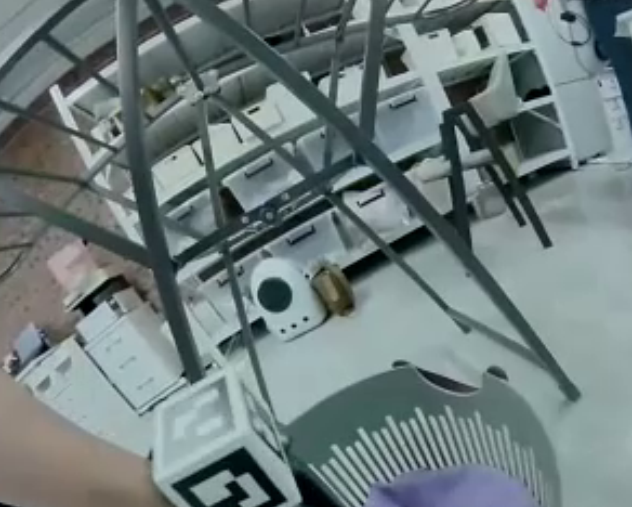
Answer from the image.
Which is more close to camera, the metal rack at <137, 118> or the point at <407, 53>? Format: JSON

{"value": "metal rack at <137, 118>"}

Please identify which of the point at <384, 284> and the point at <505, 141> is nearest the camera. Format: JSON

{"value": "point at <384, 284>"}

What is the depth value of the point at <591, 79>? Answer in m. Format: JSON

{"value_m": 2.17}

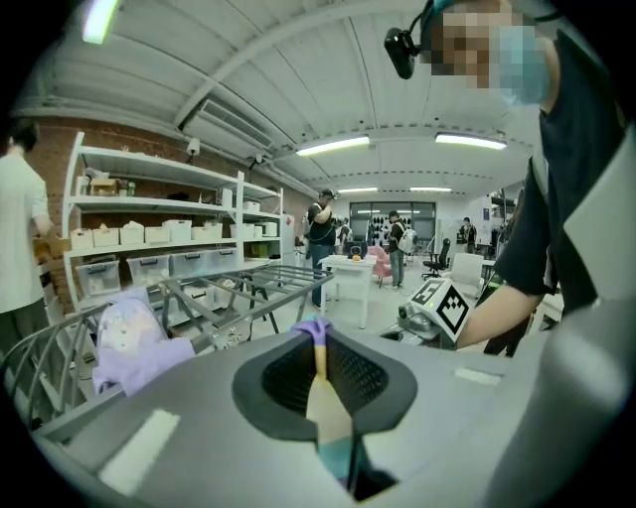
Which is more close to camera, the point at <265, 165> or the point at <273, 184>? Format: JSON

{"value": "point at <265, 165>"}

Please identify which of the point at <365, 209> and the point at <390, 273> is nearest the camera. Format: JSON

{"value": "point at <390, 273>"}

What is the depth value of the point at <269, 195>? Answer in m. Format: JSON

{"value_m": 2.71}

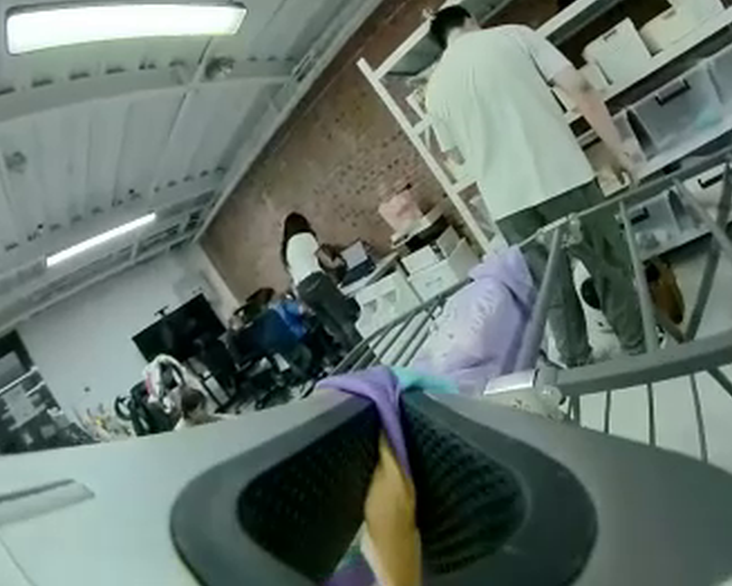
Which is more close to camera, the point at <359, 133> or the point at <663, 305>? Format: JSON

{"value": "point at <663, 305>"}

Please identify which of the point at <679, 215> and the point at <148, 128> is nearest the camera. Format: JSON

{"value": "point at <679, 215>"}

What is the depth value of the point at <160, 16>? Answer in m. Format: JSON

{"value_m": 1.12}

